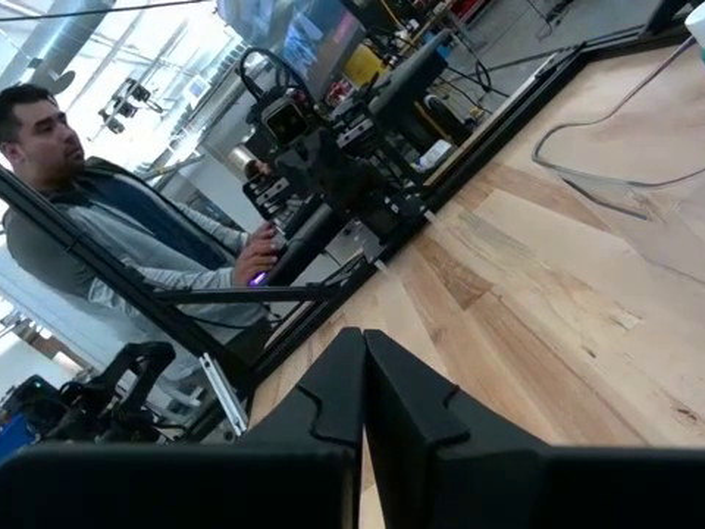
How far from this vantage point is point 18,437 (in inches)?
114.42

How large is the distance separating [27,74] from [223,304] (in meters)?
3.594

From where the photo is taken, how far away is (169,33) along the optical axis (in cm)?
401.4

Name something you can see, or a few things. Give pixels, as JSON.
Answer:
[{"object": "person", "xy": [97, 221]}]

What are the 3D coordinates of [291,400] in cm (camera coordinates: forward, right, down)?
(7.0, -0.9, 2.0)

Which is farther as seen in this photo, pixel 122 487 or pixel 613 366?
pixel 613 366

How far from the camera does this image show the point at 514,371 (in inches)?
14.57

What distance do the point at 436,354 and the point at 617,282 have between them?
0.568 feet

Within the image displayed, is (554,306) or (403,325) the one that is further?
(403,325)

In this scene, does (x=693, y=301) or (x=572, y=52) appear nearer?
(x=693, y=301)

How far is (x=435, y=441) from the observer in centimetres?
6.1

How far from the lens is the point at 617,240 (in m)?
0.388

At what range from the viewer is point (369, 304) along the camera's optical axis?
0.693 meters

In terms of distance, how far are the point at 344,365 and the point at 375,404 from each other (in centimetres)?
1.1

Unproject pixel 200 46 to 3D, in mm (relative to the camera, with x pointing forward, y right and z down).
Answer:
(4153, -1357, -1940)

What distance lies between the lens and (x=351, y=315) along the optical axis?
2.350ft

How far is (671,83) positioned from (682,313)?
1.030ft

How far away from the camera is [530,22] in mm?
4910
